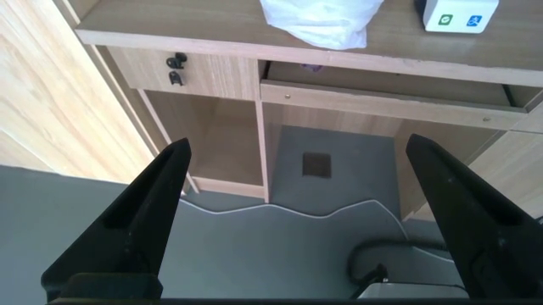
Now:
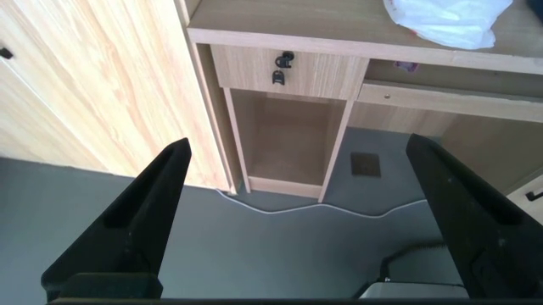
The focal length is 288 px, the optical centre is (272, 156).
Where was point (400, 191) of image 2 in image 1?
[348, 191]
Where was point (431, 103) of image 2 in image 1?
[330, 103]
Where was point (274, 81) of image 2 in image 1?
[173, 82]
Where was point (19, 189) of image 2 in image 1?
out of view
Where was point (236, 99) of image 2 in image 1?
[155, 100]
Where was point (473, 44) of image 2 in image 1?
[339, 44]
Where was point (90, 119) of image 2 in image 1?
[19, 120]
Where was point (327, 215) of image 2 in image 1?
[275, 215]
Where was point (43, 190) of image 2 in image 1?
out of view
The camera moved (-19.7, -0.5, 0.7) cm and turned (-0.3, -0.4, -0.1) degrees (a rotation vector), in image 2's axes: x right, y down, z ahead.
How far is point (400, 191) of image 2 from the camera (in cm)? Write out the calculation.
Same point in image 1: (348, 191)
Lens distortion: small
With the camera's turn undone = (348, 191) rotated by (0.3, 0.4, 0.1) degrees = (350, 190)
Disparity in x = 350 - 400 = -50 px
Pixels from centre = 350 - 272 = 78 px
Depth = (focal length · move right - pixels from centre · move ahead) / disparity = (288 · (-19.7) - 78 · 0.7) / (-50) = (-5673.6 - 54.6) / (-50) = -5728.2 / (-50) = 114.6 cm
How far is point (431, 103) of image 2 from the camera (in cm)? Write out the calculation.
Same point in image 1: (330, 103)
Lens distortion: small
With the camera's turn undone = (330, 103) rotated by (0.3, 0.4, 0.1) degrees = (332, 101)
Disparity in x = 332 - 431 = -99 px
Pixels from centre = 332 - 272 = 60 px
Depth = (focal length · move right - pixels from centre · move ahead) / disparity = (288 · (-19.7) - 60 · 0.7) / (-99) = (-5673.6 - 42) / (-99) = -5715.6 / (-99) = 57.7 cm
